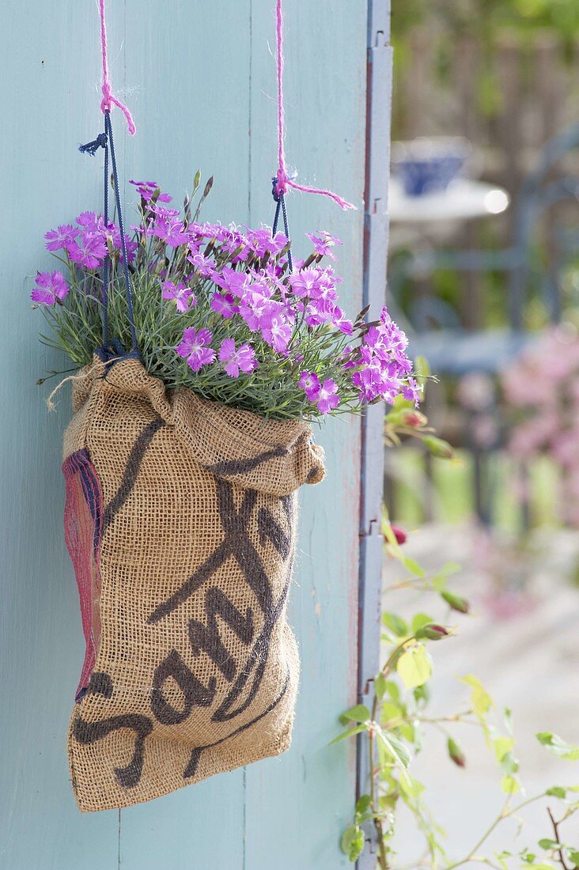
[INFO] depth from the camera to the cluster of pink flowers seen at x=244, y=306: 1009 millimeters
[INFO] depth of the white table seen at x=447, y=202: 3481 millimeters
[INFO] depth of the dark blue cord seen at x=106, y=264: 1049 millimeters
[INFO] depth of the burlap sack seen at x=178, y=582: 1036 millimeters
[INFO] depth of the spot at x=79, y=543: 1063 millimeters
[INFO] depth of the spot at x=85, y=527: 1051 millimeters
